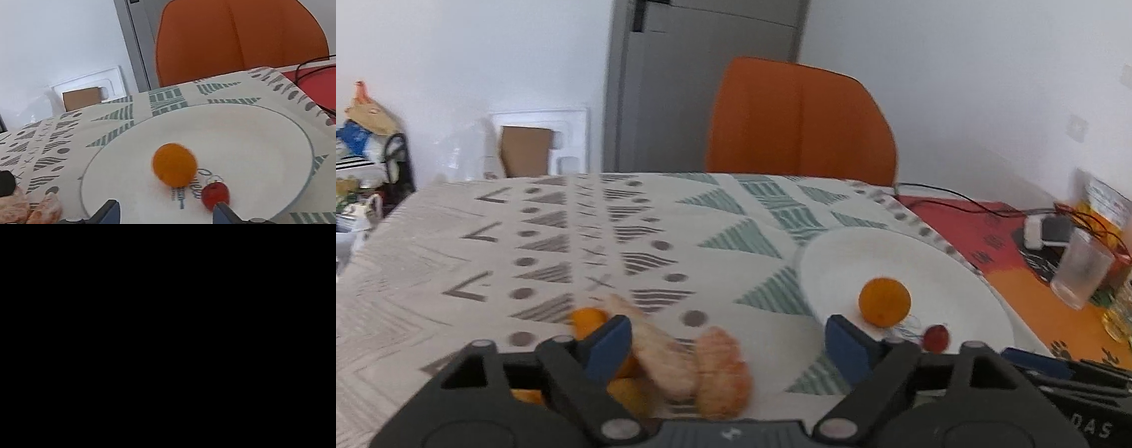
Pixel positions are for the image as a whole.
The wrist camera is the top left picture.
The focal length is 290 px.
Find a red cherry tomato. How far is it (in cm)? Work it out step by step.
Pixel: (216, 195)
Endpoints: (202, 201), (229, 189)
Size in the image = √((229 − 202)² + (201 − 189)²) = 30 px
Real size ≈ 2.3 cm
Depth = focal length × real size ÷ size in the image = 290 × 2.3 ÷ 30 = 22.2 cm
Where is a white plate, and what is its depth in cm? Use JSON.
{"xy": [253, 122], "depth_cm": 29.1}
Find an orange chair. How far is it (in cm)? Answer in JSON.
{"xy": [242, 34], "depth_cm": 74.5}
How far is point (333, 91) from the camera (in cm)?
38.7
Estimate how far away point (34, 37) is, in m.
1.57
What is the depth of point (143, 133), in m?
0.32
